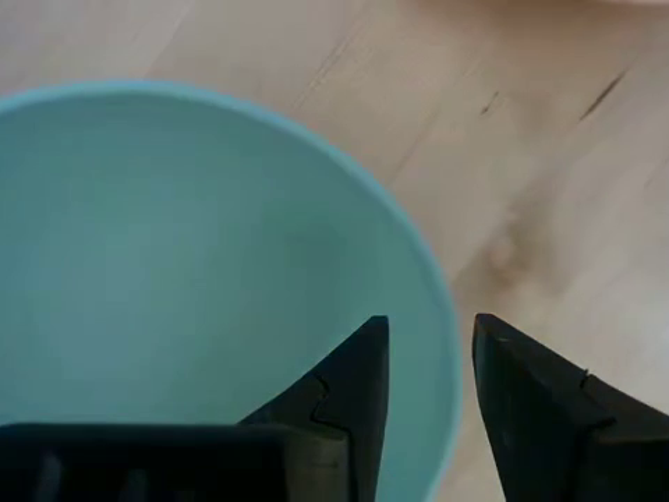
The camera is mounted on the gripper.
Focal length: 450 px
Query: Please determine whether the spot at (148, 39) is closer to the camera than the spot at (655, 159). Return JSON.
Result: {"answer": true}
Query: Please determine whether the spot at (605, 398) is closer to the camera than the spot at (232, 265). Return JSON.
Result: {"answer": true}
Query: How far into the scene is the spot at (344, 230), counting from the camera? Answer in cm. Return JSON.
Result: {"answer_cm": 17.2}
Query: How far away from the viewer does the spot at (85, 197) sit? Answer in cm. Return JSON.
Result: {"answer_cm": 16.3}
